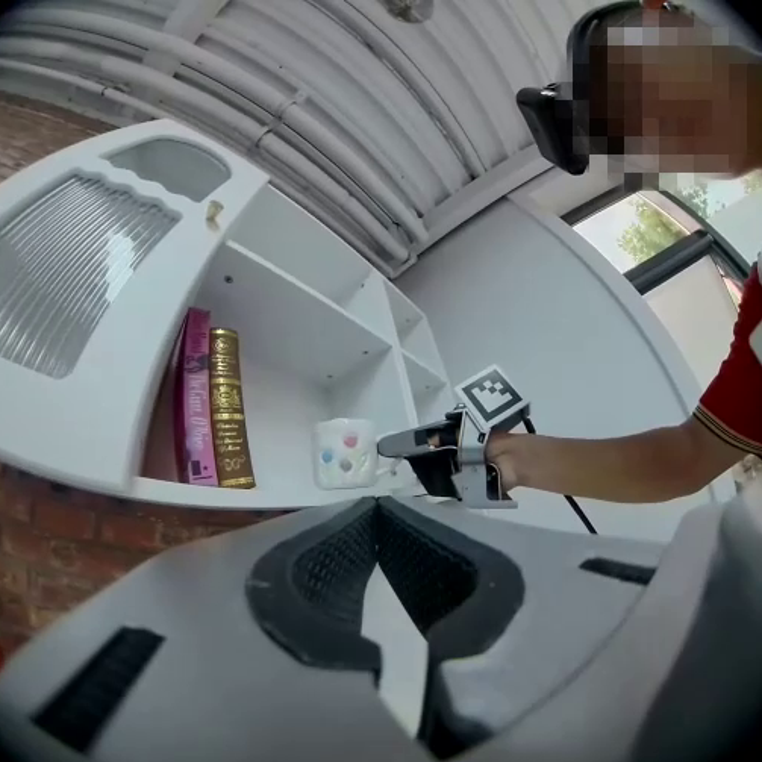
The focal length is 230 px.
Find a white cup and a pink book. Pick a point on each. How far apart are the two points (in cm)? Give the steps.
White cup: at (343, 453), depth ~ 28.7 cm
Pink book: at (193, 397), depth ~ 22.9 cm
Gap in the image plane ~ 18.7 cm
Depth gap = 28.7 - 22.9 = 5.8 cm
Total distance = sqrt(gap in the image plane**2 + depth gap**2) = sqrt(18.7**2 + 5.8**2) = 19.6 cm
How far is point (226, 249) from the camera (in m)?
0.266
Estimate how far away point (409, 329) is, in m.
0.883
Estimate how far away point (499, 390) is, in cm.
24.3
